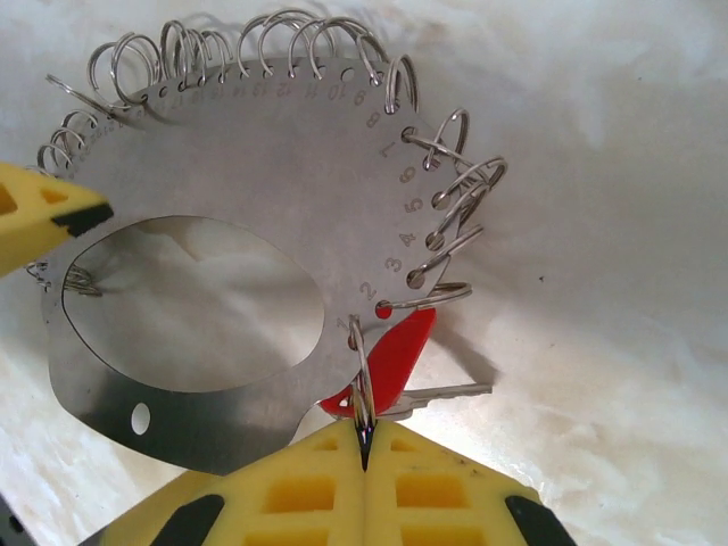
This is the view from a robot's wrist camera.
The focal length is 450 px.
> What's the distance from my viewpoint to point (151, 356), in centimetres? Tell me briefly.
Looks like 18.2 cm.
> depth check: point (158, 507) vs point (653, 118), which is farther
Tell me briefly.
point (158, 507)
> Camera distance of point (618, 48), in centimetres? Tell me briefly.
It's 11.0 cm away.
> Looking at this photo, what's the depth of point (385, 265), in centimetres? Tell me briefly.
It's about 10.2 cm away.
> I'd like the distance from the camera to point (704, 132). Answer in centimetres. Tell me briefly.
Its depth is about 10.7 cm.
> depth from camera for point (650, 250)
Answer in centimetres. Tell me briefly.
Point (650, 250) sits about 11.5 cm away.
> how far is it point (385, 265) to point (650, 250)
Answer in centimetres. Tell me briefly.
Close to 7.0 cm.
